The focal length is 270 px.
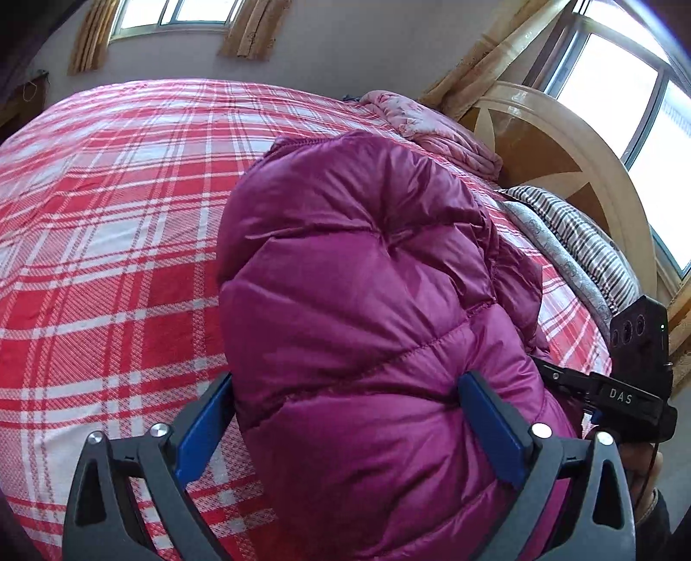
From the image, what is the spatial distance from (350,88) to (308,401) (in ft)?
7.208

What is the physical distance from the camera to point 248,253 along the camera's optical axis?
0.105 m

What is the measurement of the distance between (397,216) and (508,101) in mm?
1313

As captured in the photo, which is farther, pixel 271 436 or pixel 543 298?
pixel 543 298

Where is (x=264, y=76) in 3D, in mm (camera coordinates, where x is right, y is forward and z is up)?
(-576, 1282, 1521)

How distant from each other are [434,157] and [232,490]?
87.7cm

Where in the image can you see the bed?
(108, 258)

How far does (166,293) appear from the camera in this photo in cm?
13.9

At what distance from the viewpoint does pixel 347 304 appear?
93 millimetres

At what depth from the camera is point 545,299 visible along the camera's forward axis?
1.180 ft

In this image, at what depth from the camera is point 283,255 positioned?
99 millimetres

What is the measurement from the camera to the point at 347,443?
0.078m

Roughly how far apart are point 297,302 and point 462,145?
101.1 cm

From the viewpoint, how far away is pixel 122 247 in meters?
0.141

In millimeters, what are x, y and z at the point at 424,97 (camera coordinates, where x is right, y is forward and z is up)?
(410, 1083, 1073)

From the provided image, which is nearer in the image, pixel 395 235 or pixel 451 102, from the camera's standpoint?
pixel 395 235

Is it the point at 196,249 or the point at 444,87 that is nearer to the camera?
the point at 196,249

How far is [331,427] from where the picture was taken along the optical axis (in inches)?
3.17
